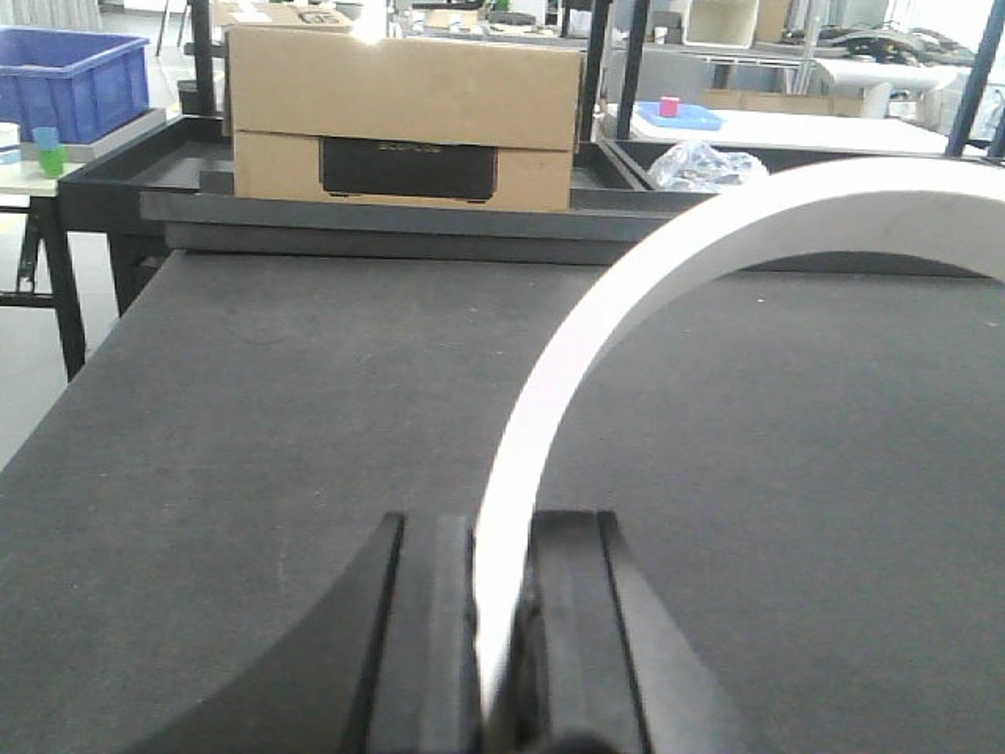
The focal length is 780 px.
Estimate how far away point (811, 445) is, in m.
0.734
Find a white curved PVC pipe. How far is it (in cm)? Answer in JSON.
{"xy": [936, 211], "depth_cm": 14.7}
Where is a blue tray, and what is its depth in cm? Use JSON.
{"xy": [693, 117], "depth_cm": 245.2}
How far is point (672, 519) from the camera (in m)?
0.619
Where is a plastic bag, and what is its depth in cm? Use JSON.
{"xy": [693, 165], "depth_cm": 183.9}
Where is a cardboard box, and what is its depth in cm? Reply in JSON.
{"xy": [427, 121], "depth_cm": 104.5}
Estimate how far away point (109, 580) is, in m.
0.527
